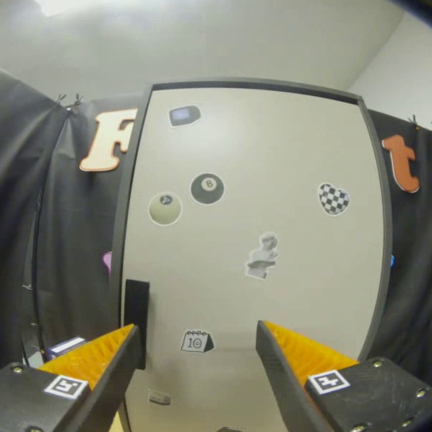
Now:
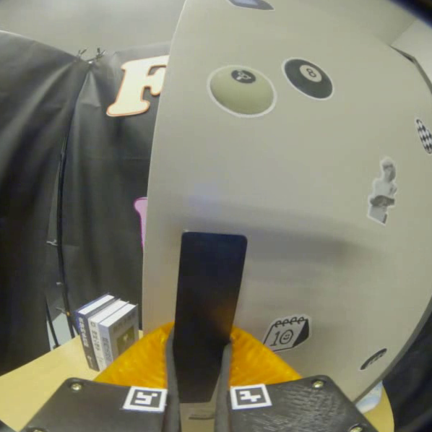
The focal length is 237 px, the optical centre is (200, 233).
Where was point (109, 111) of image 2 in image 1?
[82, 165]
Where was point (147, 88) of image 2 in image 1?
[117, 143]
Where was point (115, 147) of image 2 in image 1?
[87, 200]
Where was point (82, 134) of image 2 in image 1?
[57, 185]
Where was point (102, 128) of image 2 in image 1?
[75, 180]
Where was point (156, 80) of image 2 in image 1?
[125, 136]
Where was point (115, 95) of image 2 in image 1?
[88, 148]
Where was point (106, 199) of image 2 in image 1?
[76, 250]
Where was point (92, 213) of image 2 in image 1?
[64, 262]
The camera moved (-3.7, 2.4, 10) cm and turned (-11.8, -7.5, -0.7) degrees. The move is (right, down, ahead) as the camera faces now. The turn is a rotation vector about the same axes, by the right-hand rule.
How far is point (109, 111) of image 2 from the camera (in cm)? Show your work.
In image 1: (82, 165)
Lens distortion: too large to triangulate
Depth ≈ 61.7 cm
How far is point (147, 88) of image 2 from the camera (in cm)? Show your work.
In image 1: (117, 143)
Lens distortion: too large to triangulate
Depth ≈ 57.8 cm
